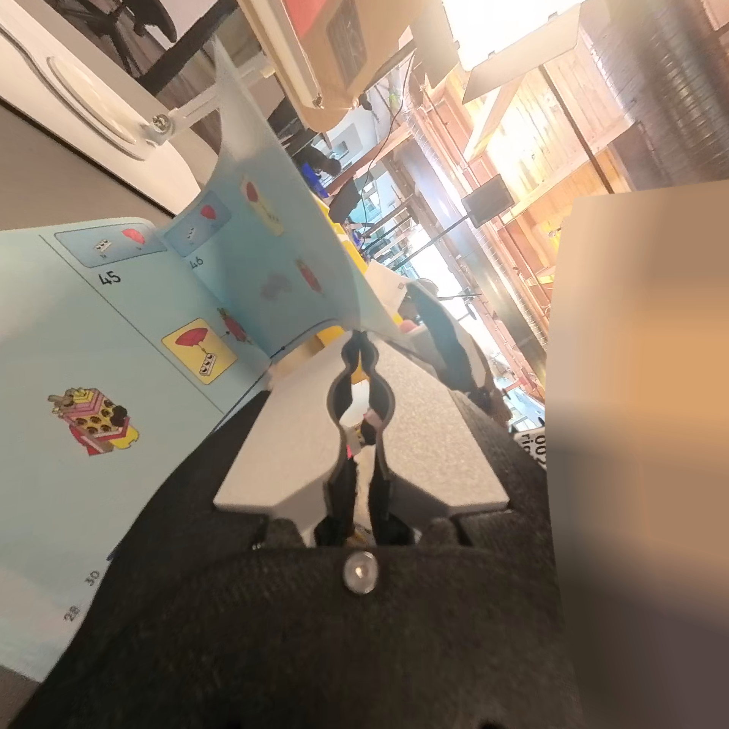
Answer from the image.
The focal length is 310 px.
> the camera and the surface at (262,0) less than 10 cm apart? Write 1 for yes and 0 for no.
0
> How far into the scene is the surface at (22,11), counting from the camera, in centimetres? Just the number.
23.5
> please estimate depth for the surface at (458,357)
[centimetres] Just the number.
20.2
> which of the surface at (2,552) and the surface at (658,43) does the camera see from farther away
surface at (658,43)
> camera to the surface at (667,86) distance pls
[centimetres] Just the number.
165.7
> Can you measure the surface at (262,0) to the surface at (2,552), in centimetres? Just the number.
34.4
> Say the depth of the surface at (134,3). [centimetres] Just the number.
202.6
